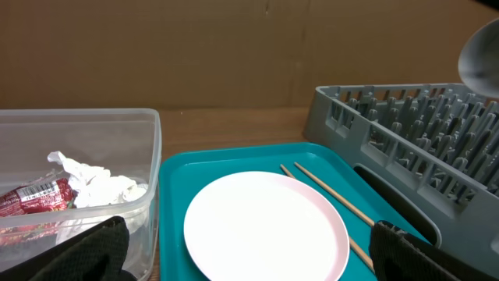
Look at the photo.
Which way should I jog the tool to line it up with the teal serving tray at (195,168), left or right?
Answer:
left
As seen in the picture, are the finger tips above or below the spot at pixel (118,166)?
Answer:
below
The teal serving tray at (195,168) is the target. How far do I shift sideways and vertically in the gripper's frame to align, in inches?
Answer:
left by 3.4 inches, down by 5.6 inches
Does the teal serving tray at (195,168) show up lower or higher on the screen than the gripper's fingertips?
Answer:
higher
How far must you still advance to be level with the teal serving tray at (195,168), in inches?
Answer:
~10.6 inches
